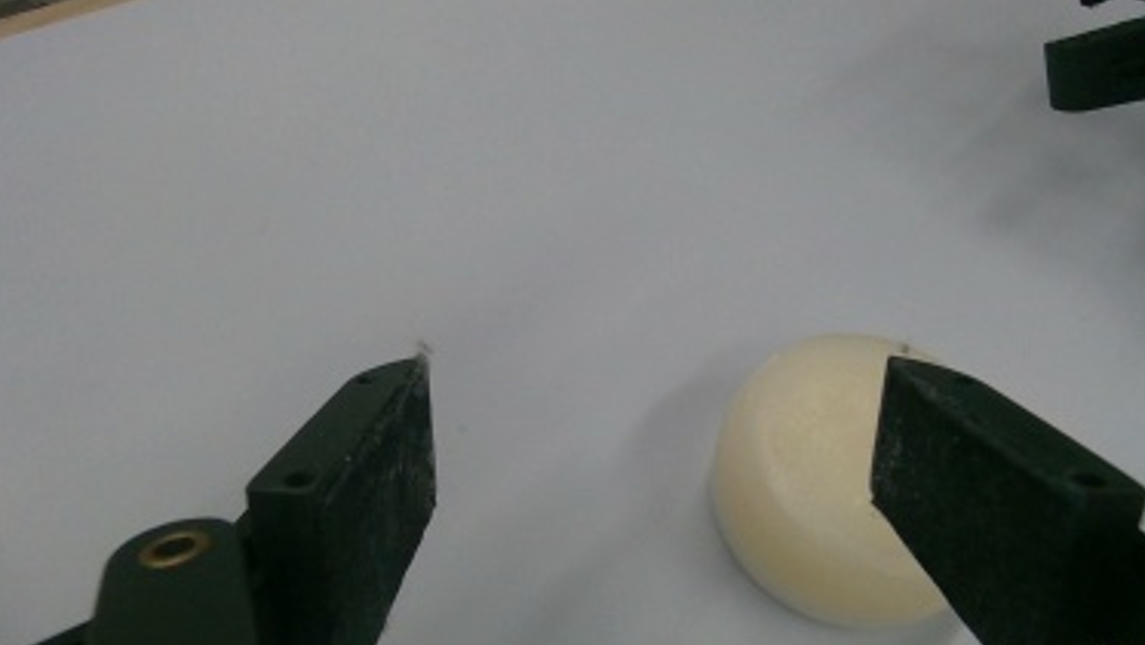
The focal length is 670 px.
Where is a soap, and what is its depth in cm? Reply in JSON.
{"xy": [815, 545], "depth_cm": 13.6}
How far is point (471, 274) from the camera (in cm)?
22.0
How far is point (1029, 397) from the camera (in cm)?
19.7
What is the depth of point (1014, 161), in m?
0.265
